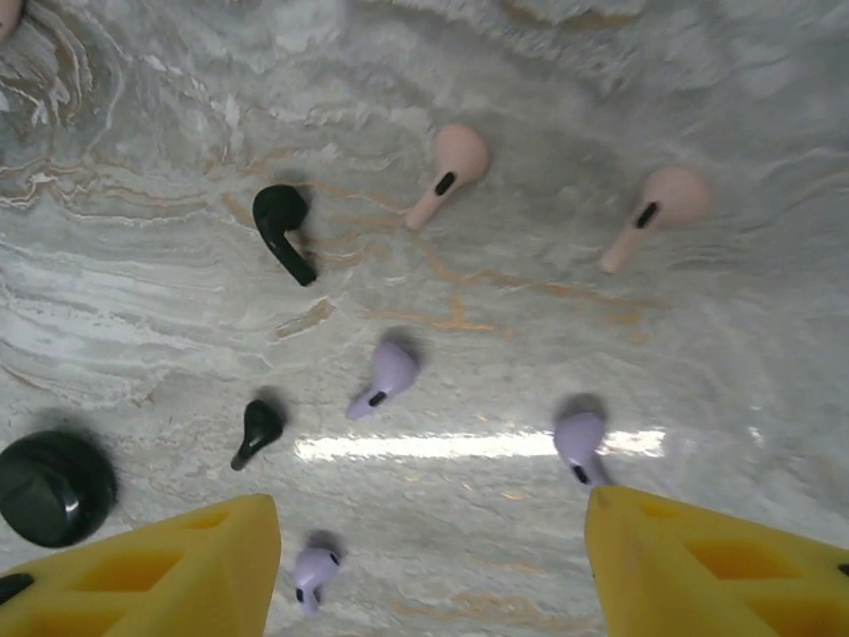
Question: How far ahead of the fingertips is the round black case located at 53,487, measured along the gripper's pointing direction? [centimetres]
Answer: 8.5 cm

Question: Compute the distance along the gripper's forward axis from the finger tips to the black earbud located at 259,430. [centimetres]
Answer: 7.7 cm

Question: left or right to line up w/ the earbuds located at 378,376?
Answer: left

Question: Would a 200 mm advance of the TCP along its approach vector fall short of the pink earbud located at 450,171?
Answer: nope

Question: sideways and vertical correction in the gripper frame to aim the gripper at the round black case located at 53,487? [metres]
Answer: left 0.150 m; down 0.077 m

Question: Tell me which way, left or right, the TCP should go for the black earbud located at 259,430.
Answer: left

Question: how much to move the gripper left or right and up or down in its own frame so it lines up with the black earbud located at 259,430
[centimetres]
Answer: left 6.0 cm; down 4.2 cm

